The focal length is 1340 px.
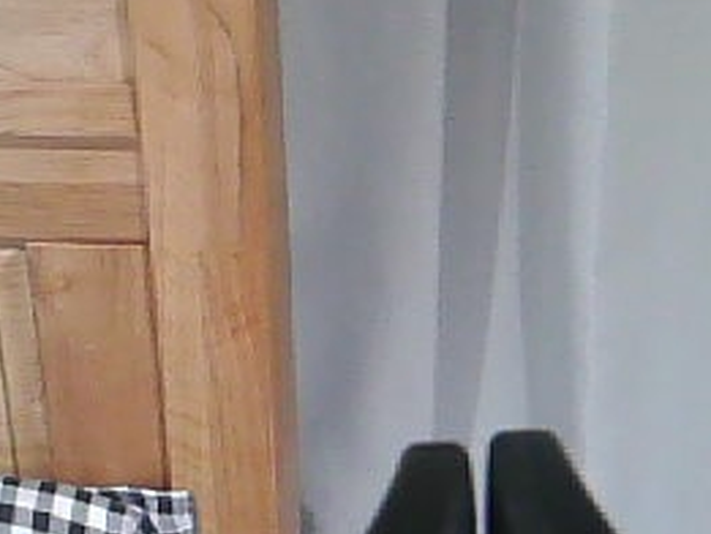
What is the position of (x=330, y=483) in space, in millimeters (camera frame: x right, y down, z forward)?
(-14, 134, 850)

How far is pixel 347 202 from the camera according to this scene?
81.4cm

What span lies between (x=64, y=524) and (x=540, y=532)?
677mm

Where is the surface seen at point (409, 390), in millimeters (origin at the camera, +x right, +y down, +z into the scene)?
(35, 77, 846)

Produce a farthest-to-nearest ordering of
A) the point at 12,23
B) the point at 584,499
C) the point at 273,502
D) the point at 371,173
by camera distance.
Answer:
the point at 371,173 > the point at 273,502 > the point at 12,23 > the point at 584,499

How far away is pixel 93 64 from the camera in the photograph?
0.663m

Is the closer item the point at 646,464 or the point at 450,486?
the point at 450,486

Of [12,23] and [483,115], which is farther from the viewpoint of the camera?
[483,115]

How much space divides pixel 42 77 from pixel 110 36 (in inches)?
1.64

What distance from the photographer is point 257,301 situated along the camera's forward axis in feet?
2.283

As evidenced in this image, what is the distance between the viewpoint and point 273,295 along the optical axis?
2.304ft

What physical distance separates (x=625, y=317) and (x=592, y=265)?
0.151 feet

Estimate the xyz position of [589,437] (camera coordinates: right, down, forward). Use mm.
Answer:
(133, 97, 764)

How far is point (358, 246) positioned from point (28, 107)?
227mm

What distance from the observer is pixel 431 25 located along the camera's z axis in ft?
2.548

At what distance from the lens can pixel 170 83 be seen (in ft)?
2.141

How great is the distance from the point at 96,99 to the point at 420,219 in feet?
0.744

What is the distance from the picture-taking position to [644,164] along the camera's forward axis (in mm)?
734

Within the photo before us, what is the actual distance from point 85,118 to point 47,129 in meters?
0.021

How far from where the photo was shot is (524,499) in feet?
0.338

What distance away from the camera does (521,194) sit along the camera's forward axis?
0.773m

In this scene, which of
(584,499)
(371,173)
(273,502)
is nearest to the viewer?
(584,499)

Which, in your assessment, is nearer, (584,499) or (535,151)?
(584,499)
